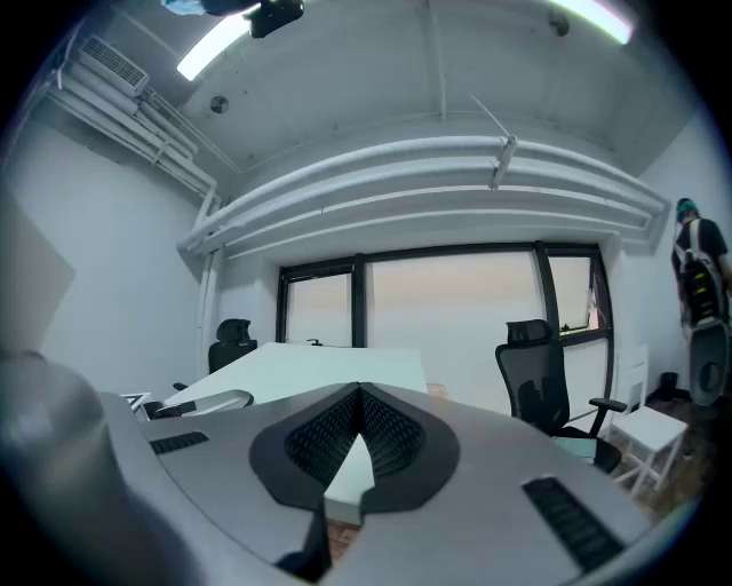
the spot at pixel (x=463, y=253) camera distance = 1.3 meters
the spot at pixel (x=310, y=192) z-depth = 1.0 meters
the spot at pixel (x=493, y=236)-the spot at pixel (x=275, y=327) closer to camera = the spot at pixel (x=493, y=236)
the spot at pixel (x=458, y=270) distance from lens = 1.3 meters
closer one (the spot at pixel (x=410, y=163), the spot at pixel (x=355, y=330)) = the spot at pixel (x=410, y=163)
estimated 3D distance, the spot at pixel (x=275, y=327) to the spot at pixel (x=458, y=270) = 1.7 meters
